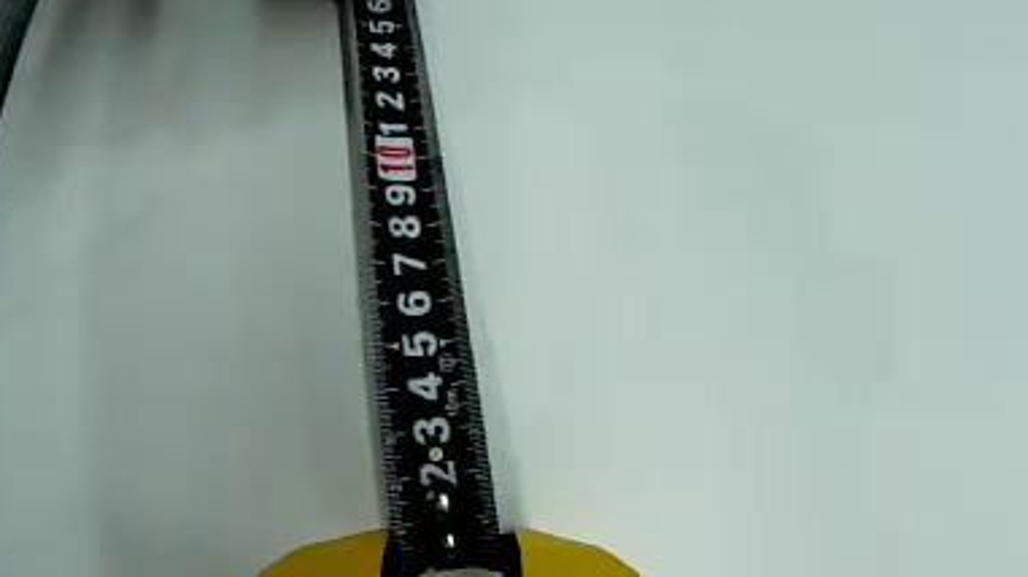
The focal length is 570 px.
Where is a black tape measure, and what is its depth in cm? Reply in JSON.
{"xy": [441, 513], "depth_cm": 10.6}
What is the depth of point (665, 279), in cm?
14.6
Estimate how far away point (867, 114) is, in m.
0.16
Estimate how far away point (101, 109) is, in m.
0.18
